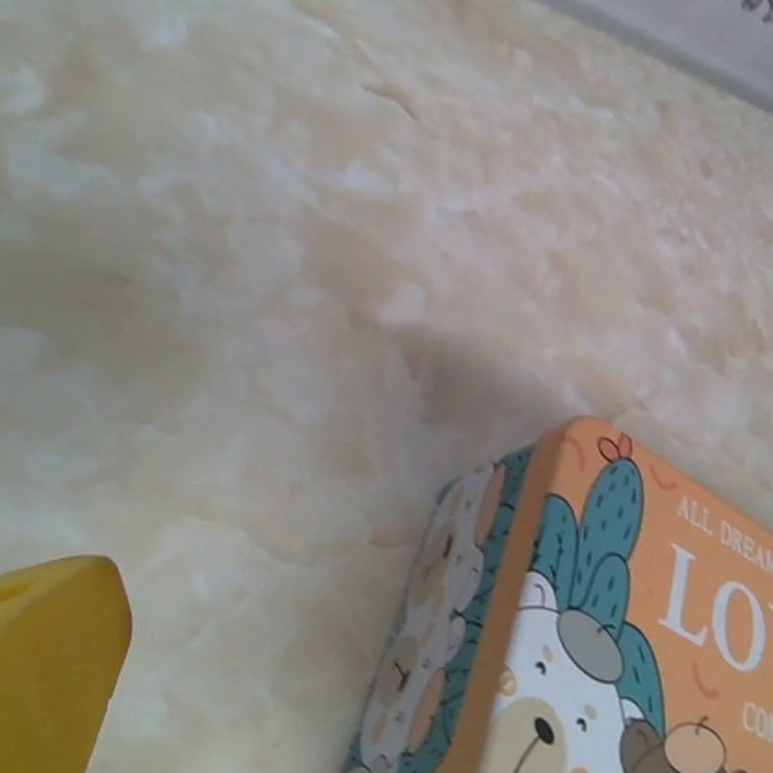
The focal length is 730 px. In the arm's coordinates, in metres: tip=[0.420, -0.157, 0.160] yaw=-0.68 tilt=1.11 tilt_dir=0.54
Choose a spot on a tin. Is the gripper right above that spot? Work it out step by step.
Tin: at (681, 625)
Where the gripper would land: (181, 685)
Gap right in the image ≈ 0.113 m
Gap up in the image ≈ 0.017 m
Image right, in the arm's axes = (cos(yaw), sin(yaw)) = (cos(-0.68), sin(-0.68)) = (0.778, -0.629)
Image up, in the arm's axes = (-sin(yaw), cos(yaw)) = (0.629, 0.778)
Move = gap right * image right + gap up * image up = 0.113 * (0.778, -0.629) + 0.017 * (0.629, 0.778) = (0.099, -0.058) m
New position = tip + move = (0.420, -0.157) + (0.099, -0.058) = (0.519, -0.215) m
Length of the move = sqrt(0.099^2 + (-0.058)^2) = 0.115 m
Lined up (within 0.02 m)? 0.115 >= 0.02, so no
